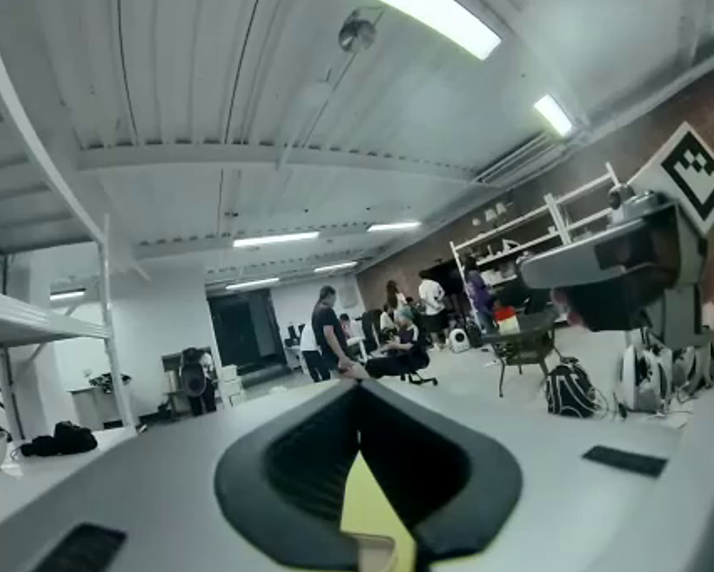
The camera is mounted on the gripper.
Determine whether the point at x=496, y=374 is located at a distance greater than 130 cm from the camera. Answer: yes
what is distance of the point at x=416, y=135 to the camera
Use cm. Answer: 247.4 cm
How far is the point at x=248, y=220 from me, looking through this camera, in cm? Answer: 332.2 cm
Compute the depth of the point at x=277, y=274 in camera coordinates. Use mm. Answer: 4504 mm
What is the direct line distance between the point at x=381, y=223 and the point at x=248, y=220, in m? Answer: 2.155 m
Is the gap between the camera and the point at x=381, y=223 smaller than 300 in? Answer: yes
